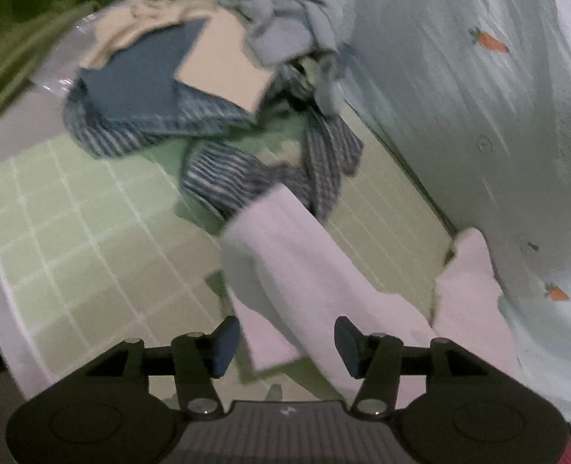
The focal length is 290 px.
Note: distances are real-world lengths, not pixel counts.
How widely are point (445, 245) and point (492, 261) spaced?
0.473ft

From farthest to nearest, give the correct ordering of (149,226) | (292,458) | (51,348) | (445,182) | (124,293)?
(445,182) → (149,226) → (124,293) → (51,348) → (292,458)

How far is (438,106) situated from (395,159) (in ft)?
0.479

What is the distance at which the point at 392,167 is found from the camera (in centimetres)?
51.0

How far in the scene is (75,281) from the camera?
0.171 meters

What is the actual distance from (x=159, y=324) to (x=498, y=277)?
24.74 inches

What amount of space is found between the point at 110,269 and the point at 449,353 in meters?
0.220

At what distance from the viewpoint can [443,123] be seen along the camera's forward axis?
17.37 inches

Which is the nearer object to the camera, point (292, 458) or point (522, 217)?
point (292, 458)

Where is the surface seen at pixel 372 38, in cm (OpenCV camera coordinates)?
(16.7, -38.1, 45.2)

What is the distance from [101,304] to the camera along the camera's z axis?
17.4cm

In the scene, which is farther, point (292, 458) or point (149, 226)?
point (149, 226)

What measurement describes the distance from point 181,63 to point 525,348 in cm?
88.7

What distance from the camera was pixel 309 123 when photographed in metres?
0.383

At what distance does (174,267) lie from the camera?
21.9cm

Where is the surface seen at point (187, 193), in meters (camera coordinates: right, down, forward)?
(-0.092, -0.037, 0.260)

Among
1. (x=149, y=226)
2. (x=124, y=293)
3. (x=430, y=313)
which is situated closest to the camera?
(x=124, y=293)

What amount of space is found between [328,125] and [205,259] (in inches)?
11.35

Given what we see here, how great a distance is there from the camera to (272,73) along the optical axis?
0.802ft

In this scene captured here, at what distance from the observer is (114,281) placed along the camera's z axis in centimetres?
18.7

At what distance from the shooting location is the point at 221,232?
25.8cm

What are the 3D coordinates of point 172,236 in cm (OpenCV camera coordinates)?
(-9.5, 0.3, 23.1)
